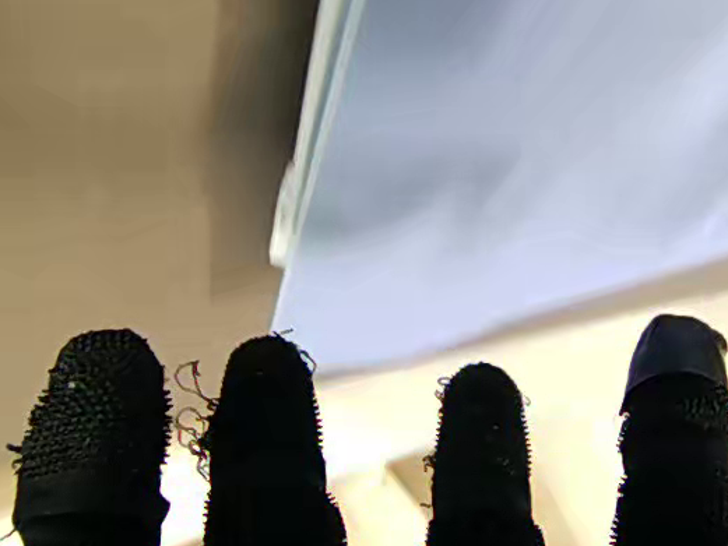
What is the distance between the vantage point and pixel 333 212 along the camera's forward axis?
246 mm

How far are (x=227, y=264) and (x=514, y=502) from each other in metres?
0.164

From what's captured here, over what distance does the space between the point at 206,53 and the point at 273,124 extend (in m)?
0.034

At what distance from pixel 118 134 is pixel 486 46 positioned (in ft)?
0.297

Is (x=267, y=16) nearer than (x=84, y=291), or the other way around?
(x=267, y=16)

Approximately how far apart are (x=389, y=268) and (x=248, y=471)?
196 millimetres

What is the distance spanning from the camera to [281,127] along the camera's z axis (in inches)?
8.01

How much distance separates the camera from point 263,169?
221 millimetres

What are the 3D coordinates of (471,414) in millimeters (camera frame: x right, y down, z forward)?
(20, 26, 142)

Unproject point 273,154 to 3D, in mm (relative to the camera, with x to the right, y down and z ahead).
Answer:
(-24, -33, 215)

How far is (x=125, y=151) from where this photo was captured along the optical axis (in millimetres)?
197

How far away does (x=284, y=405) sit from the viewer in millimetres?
123

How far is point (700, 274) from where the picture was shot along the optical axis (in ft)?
1.498

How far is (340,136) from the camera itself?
0.203 m

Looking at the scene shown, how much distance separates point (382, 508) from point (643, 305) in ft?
0.699

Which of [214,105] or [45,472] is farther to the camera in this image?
[214,105]

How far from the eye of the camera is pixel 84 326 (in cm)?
29.0

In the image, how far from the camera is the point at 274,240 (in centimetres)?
26.3

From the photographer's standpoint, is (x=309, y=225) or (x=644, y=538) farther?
(x=309, y=225)

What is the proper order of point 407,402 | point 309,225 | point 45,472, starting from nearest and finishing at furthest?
point 45,472
point 309,225
point 407,402

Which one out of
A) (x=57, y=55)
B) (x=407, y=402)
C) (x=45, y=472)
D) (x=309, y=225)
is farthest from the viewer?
(x=407, y=402)

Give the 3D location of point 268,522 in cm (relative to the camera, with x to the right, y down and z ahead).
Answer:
(-1.3, 3.5, 11.2)

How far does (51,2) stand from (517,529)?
0.415ft
